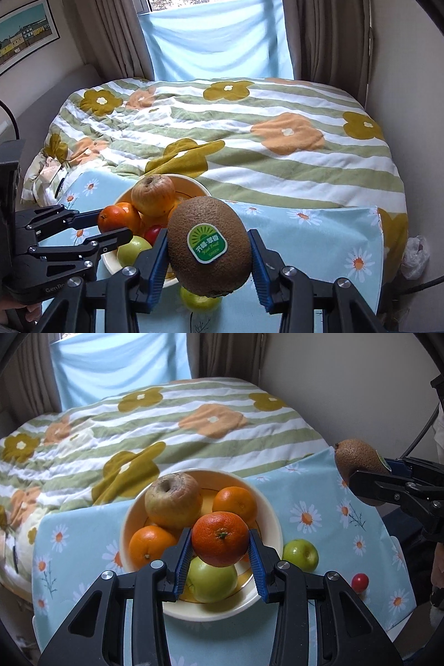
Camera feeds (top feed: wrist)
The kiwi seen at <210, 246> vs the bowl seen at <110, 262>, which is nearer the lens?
the kiwi

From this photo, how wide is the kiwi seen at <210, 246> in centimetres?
4.5 cm

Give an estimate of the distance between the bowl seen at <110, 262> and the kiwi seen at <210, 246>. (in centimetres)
23.5 cm

